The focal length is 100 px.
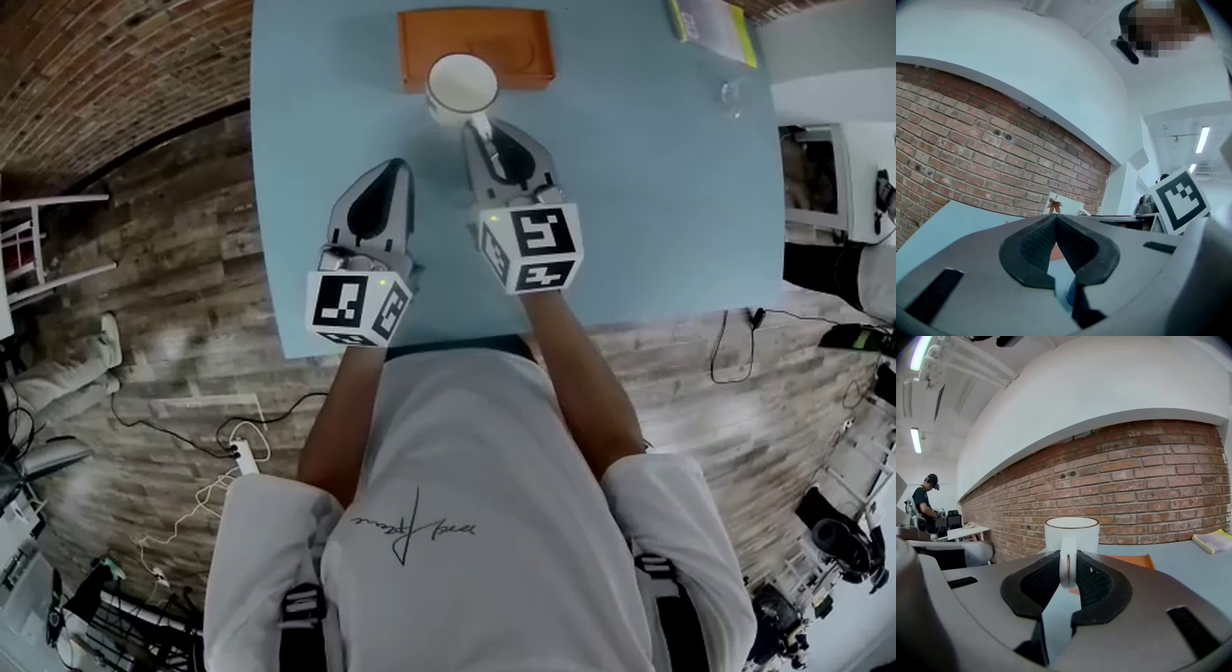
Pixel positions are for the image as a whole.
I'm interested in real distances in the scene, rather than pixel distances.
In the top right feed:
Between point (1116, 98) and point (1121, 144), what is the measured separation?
0.602m

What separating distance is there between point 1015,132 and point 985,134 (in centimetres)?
17.2

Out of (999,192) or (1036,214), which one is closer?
(999,192)

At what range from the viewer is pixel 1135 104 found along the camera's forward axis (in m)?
1.073

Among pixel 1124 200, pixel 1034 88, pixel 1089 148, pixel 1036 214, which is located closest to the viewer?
pixel 1034 88

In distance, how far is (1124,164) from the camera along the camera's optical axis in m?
0.989

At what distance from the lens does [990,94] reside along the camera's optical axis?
1.352 ft

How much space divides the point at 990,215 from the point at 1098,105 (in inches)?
43.19

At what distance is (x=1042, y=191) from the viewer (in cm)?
63.0

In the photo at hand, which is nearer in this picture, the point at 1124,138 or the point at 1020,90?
the point at 1020,90

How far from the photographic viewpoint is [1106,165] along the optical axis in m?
1.056

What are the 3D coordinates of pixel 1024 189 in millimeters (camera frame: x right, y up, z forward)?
(-237, -134, 558)

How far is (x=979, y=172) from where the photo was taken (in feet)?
1.358

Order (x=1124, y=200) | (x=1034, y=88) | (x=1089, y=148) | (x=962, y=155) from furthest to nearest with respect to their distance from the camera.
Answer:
1. (x=1124, y=200)
2. (x=1089, y=148)
3. (x=1034, y=88)
4. (x=962, y=155)

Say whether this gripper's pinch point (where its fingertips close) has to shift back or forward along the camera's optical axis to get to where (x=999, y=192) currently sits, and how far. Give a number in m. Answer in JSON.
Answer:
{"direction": "forward", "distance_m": 0.364}

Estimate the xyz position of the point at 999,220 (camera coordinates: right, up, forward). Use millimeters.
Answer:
(-317, -266, 401)

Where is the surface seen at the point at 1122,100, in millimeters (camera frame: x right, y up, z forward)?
(836, 931, 1132)

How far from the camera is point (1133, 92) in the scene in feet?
3.783

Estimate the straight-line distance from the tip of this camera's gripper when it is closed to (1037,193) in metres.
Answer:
0.537

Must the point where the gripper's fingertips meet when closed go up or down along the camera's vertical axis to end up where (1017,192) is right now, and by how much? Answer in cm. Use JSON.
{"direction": "down", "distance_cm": 9.4}

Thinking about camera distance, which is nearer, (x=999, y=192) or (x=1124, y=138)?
(x=999, y=192)

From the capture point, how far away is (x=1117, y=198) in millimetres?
933

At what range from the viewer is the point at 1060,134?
0.706 metres

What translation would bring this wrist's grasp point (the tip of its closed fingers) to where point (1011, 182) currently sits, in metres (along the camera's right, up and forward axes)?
(-0.292, -0.033, 0.405)

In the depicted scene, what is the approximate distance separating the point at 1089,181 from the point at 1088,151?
0.272 m

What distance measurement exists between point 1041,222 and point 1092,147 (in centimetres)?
82.4

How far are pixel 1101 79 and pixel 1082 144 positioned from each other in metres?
0.796
